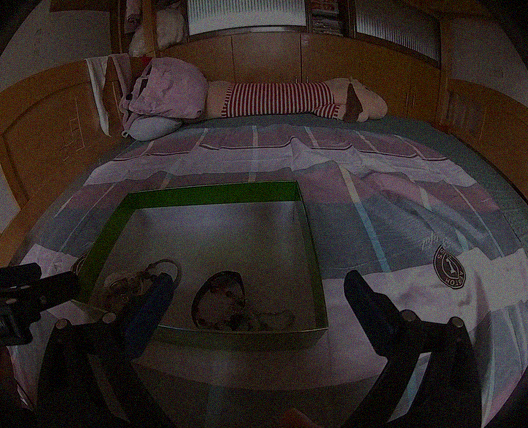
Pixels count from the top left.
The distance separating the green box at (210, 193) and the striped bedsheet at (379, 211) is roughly 285 millimetres.
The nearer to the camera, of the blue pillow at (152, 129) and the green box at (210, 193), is the green box.
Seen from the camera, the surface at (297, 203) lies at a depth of 285 millimetres.
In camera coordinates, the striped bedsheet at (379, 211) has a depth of 321 millimetres.
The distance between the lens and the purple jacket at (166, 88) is 648 millimetres.
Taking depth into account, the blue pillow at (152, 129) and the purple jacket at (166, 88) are 180 millimetres apart.
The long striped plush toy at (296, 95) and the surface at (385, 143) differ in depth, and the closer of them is the surface at (385, 143).
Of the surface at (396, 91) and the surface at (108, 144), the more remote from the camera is the surface at (396, 91).
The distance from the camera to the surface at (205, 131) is 697 millimetres.
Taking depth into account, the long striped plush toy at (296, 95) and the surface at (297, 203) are 776 millimetres apart.
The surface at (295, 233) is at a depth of 298 millimetres.
